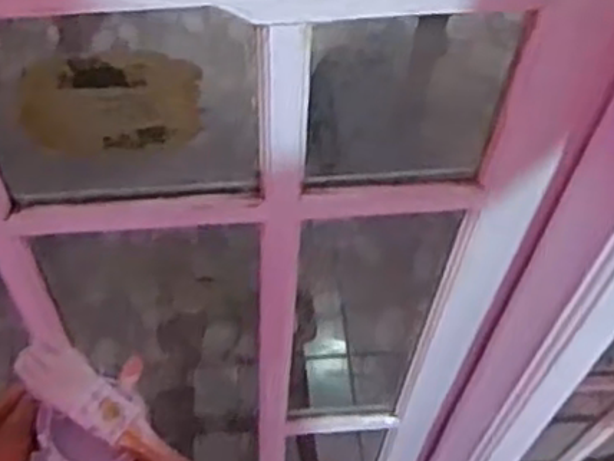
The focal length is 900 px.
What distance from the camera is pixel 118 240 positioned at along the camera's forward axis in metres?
2.002

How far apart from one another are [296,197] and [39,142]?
0.183 m

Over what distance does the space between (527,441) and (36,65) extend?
0.602 meters

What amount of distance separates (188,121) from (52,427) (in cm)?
21.3

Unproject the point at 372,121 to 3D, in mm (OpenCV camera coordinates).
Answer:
(62, -110, 904)

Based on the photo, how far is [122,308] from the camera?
2.045 metres

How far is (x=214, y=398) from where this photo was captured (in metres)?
2.052

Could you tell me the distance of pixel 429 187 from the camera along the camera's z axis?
2.120 feet

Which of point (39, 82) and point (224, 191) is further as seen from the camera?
point (224, 191)

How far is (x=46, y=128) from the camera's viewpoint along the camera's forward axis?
566 mm

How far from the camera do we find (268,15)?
48.7cm

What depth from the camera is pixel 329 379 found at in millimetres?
2320

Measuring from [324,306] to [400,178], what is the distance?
181.1cm

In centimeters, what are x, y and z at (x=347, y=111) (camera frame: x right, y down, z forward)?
(3.9, -12.1, 90.5)

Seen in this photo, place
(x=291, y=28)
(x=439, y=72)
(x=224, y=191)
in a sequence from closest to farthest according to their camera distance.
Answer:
(x=291, y=28)
(x=224, y=191)
(x=439, y=72)

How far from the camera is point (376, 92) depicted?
0.889 meters

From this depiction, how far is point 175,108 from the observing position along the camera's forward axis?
56.2 cm

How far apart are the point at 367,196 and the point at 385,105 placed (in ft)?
0.859

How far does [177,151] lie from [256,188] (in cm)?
6.6

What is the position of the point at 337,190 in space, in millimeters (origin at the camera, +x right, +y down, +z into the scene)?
(20, -30, 649)

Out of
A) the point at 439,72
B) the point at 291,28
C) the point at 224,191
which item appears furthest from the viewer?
the point at 439,72
